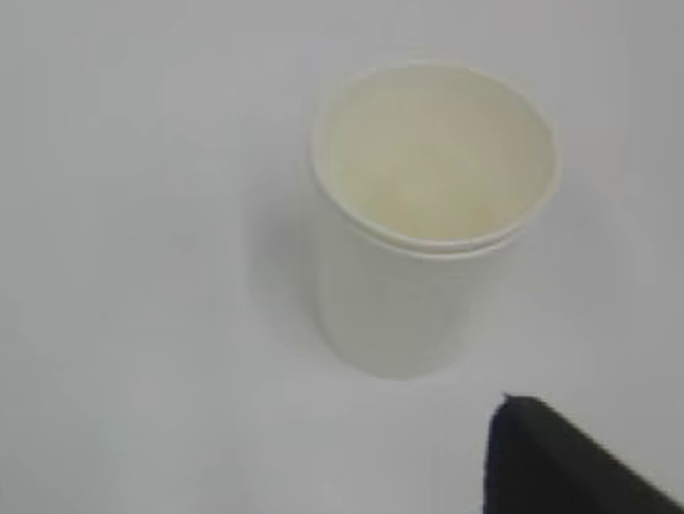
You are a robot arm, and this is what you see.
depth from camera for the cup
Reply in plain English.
Measured from the camera, the cup is 30.6 cm away.
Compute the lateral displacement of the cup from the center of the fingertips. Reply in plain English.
The horizontal offset in the image from the tool tip to the cup is 6.5 cm right.
